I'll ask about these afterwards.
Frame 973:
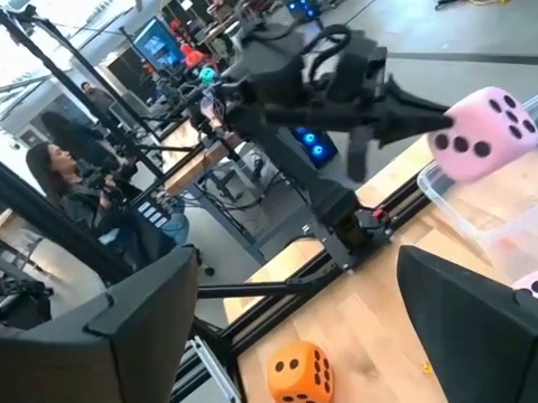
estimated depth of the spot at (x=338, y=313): 676 mm
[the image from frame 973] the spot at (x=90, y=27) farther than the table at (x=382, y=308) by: 3906 mm
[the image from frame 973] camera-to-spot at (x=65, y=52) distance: 2511 mm
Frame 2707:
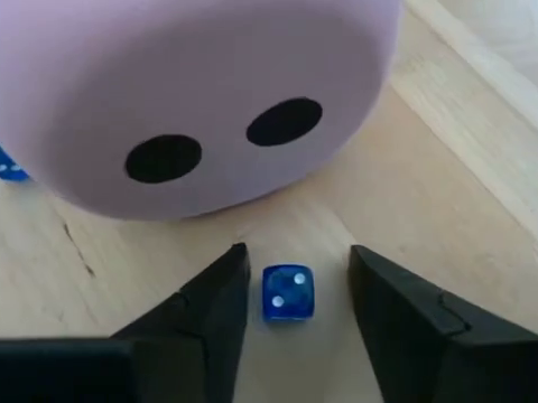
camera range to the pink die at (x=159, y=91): 54 mm
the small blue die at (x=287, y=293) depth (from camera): 97 mm
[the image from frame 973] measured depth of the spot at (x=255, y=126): 575 mm
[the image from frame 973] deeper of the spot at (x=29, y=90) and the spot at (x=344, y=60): the spot at (x=29, y=90)
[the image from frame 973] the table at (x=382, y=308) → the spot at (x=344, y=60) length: 433 mm
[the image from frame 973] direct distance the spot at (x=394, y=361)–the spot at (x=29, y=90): 5578 mm
